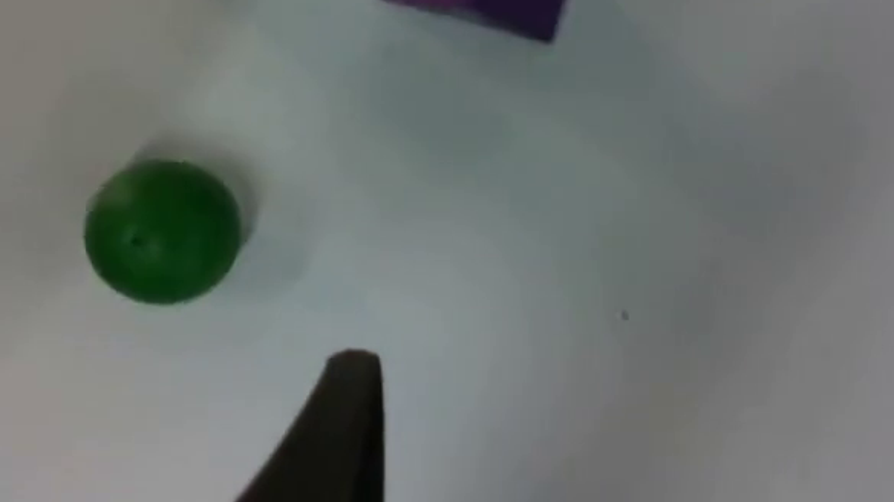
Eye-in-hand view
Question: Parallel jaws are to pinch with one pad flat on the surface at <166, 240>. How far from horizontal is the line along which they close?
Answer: about 72 deg

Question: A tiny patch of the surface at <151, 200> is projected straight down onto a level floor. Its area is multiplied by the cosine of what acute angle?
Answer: about 27 deg

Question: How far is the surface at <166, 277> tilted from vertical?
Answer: about 58 deg

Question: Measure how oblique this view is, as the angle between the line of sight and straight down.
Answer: about 4 deg

